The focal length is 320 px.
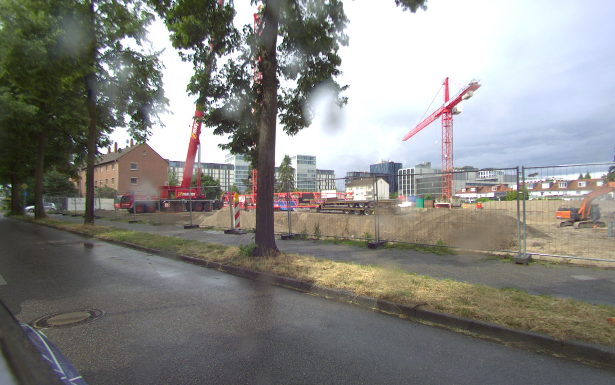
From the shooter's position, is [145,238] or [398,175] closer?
[398,175]

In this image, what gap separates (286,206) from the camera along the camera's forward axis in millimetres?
11512

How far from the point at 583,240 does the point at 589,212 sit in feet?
61.1

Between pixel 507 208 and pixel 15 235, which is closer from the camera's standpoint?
pixel 15 235

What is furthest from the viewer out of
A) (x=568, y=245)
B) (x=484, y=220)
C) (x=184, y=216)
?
(x=184, y=216)

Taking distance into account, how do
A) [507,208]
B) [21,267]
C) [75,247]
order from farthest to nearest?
[507,208] → [75,247] → [21,267]

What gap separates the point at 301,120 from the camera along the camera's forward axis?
8592mm

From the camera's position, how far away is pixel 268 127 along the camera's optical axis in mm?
7247

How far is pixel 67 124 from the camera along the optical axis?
88.2 feet

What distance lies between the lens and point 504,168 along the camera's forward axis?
22.6ft

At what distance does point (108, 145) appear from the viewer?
26.6 metres

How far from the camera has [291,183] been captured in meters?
11.1

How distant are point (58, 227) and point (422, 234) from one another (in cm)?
2757

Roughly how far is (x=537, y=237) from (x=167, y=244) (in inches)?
1325

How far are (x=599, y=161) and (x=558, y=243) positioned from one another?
27.0 meters

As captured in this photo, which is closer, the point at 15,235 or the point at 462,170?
the point at 462,170

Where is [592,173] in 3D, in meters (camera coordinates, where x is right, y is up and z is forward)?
(5.38, 0.33, 5.94)

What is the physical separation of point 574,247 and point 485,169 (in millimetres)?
25487

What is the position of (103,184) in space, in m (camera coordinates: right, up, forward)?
(-40.12, 1.42, 64.54)

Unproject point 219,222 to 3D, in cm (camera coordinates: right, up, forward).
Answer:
(-892, -325, 3446)

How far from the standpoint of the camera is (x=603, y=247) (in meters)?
25.5

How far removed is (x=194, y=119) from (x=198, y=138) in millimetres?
45705

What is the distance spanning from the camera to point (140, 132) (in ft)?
63.8
